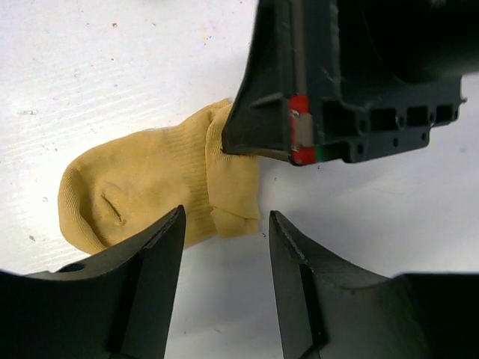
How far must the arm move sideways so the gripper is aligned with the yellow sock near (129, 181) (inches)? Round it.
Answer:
2 in to the left
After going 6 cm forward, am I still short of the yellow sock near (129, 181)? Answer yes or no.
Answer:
no
